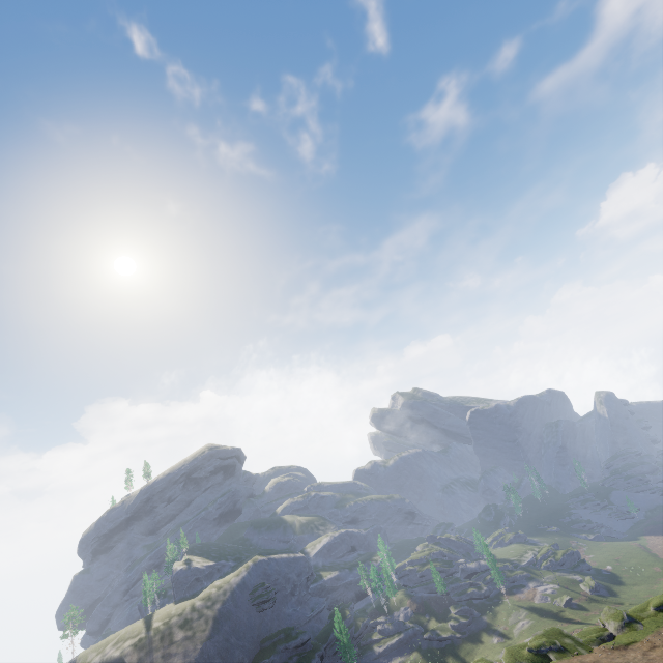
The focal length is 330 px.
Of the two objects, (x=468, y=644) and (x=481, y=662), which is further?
(x=468, y=644)

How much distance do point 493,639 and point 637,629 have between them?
47036 millimetres

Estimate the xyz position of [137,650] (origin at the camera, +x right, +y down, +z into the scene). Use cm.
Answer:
(-4453, 7303, 7600)

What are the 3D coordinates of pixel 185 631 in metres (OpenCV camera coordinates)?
(-34.91, 71.92, 79.50)

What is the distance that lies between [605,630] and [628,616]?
3.68 meters

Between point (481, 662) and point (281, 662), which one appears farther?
point (281, 662)

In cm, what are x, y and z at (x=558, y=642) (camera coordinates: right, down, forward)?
(2975, 4073, 4338)

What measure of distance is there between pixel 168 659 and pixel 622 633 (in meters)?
87.4

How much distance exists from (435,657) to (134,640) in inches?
2819

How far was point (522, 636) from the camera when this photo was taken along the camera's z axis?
7506cm

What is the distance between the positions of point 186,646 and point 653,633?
8853 centimetres

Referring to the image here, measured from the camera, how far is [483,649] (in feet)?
253

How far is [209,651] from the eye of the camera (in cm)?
7625

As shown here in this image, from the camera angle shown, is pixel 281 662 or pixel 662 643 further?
pixel 281 662

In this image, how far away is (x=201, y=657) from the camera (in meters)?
74.7

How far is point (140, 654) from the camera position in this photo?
7519cm

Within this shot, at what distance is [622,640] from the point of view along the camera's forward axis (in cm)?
4322

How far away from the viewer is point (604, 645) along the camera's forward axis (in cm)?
4253

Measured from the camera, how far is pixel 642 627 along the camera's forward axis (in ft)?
146

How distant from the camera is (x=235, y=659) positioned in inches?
3034

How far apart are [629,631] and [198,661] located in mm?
82522
